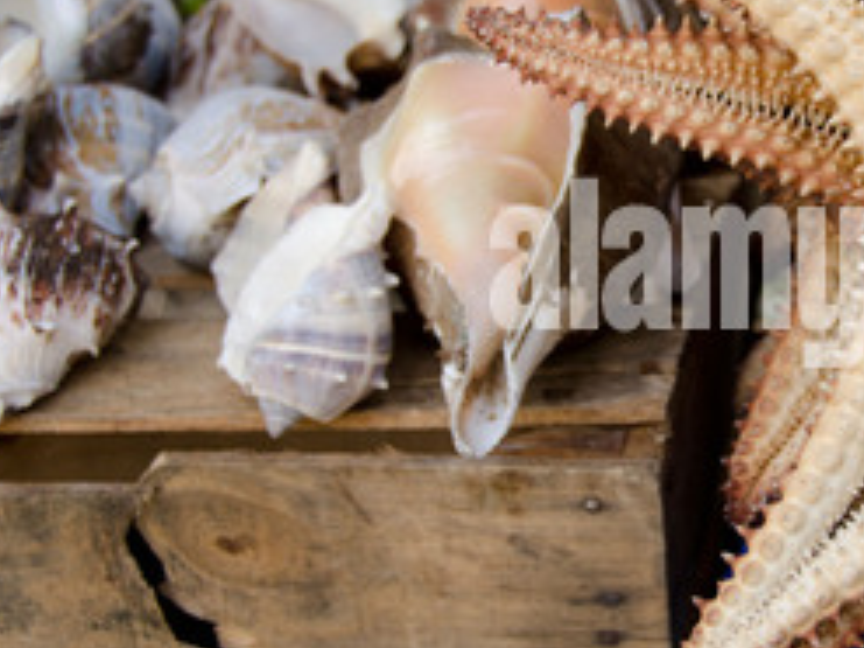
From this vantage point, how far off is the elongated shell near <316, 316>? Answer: From the viewpoint of this photo, the elongated shell near <316, 316> is 85.1 centimetres away.
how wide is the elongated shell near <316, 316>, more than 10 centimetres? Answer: No.
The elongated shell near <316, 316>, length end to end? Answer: The longest measurement of the elongated shell near <316, 316> is around 9.5 centimetres.
